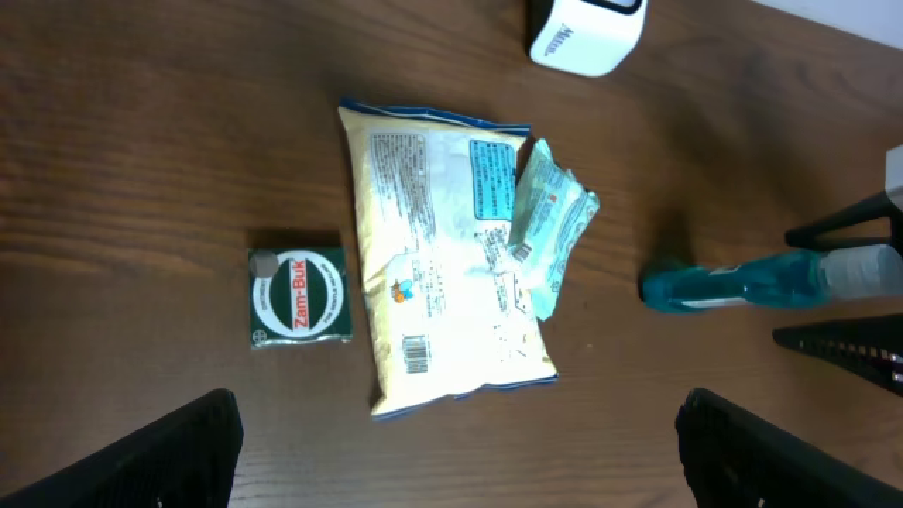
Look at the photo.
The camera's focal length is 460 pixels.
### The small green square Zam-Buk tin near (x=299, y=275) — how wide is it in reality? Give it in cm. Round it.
Roughly 6cm

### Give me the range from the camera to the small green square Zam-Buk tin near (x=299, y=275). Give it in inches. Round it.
Roughly 12in

